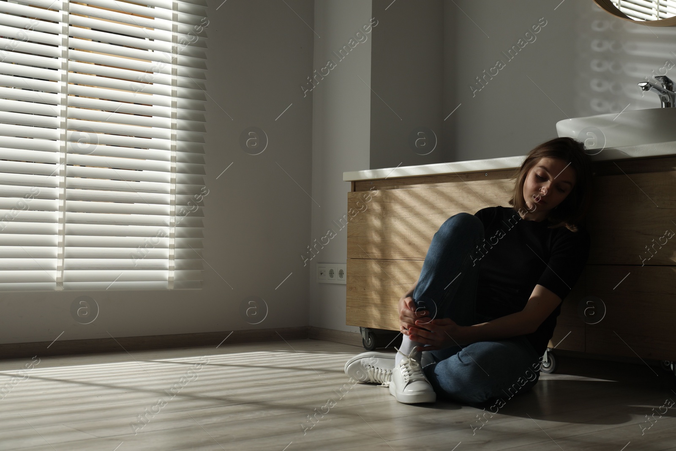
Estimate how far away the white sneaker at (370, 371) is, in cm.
166.1
